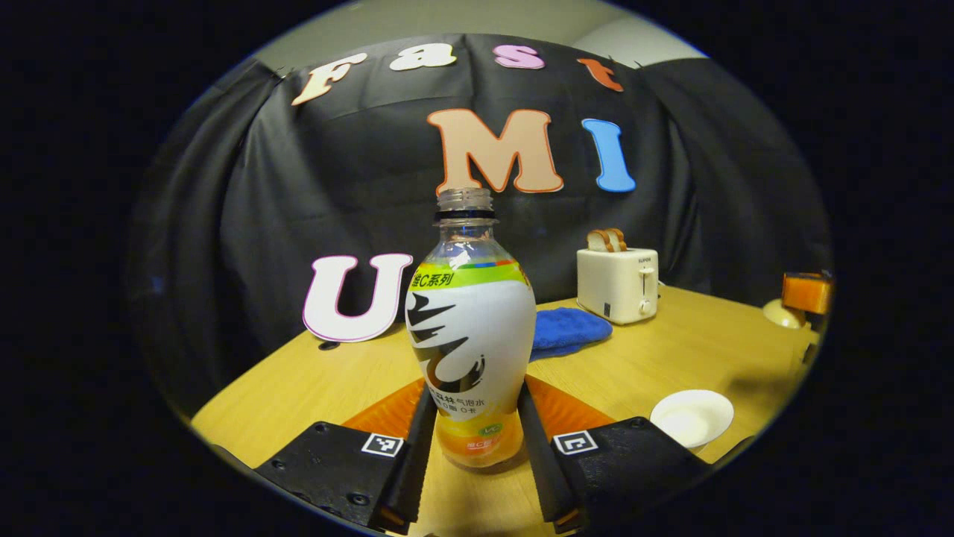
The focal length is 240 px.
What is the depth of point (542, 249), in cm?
63.7
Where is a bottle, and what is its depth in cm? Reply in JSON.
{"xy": [468, 303], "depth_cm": 8.4}
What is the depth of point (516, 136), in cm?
56.1
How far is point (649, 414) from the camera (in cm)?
15.9
